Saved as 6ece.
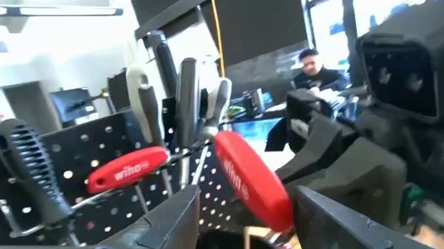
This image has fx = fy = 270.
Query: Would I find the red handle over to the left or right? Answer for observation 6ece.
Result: Left.
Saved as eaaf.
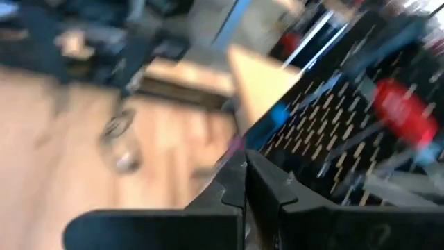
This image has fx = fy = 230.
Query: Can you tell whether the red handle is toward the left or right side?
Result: Right.
